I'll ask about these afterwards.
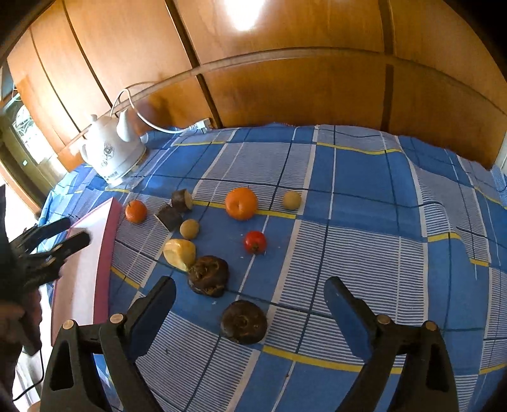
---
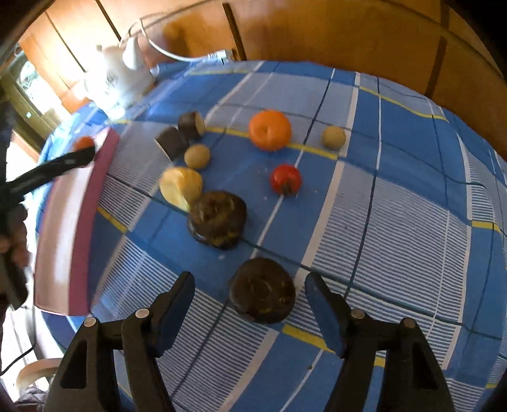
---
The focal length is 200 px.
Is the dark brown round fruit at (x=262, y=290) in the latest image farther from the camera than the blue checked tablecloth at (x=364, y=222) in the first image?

No.

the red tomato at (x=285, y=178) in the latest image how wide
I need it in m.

0.026

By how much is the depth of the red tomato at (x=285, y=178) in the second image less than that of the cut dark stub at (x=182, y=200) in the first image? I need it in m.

0.119

